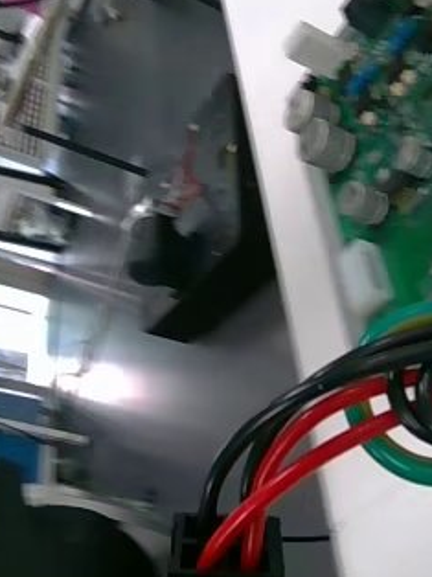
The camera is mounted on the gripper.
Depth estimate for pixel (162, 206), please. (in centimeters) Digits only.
221.2
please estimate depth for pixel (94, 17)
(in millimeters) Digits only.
4451
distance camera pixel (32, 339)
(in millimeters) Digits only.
3780
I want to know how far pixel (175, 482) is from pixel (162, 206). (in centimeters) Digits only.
83.0
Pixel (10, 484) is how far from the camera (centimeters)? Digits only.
44.3
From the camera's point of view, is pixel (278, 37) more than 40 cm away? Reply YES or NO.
YES
